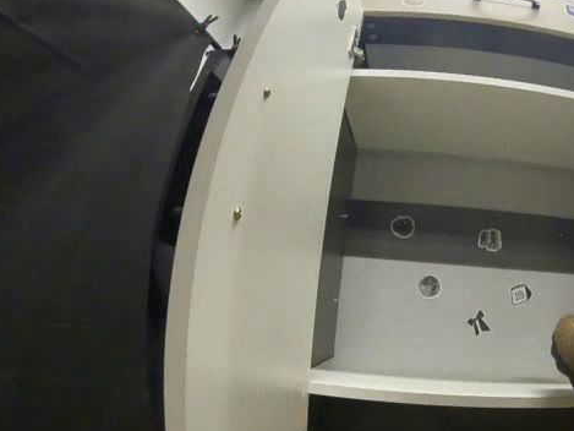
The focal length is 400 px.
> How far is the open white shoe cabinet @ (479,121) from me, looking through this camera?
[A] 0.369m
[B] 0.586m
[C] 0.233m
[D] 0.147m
[B] 0.586m
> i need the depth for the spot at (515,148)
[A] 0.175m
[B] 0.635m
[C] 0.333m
[B] 0.635m
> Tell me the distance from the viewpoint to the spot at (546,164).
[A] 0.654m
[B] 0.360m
[A] 0.654m
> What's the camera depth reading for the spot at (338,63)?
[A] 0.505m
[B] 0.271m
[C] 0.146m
[A] 0.505m
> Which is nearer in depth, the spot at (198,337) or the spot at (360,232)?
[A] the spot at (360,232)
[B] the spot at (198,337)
[B] the spot at (198,337)
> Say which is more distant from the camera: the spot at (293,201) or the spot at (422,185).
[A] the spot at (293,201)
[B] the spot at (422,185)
[B] the spot at (422,185)
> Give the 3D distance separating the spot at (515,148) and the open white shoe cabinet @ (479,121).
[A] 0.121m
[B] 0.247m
[A] 0.121m
